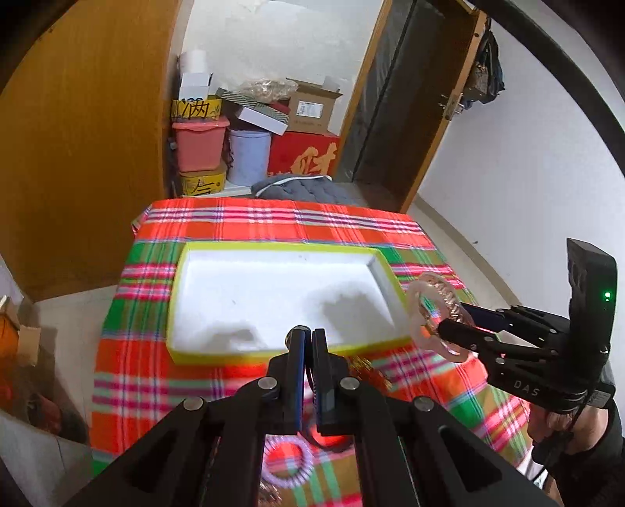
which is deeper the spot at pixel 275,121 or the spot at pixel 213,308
spot at pixel 275,121
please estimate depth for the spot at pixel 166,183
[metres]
0.634
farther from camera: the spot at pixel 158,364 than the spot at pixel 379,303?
no
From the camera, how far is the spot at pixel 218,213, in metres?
0.382
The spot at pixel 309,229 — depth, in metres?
0.408
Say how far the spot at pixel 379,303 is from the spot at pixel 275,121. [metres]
0.872
